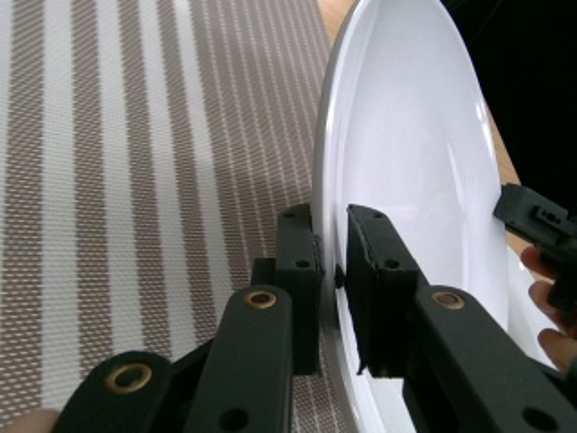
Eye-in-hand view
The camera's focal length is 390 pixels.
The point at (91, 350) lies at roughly 14.0 cm from the camera.
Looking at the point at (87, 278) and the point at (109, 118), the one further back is the point at (109, 118).
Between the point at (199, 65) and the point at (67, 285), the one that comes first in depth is the point at (67, 285).
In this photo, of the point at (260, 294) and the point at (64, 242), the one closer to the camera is the point at (260, 294).
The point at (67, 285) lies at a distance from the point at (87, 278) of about 0.7 cm.
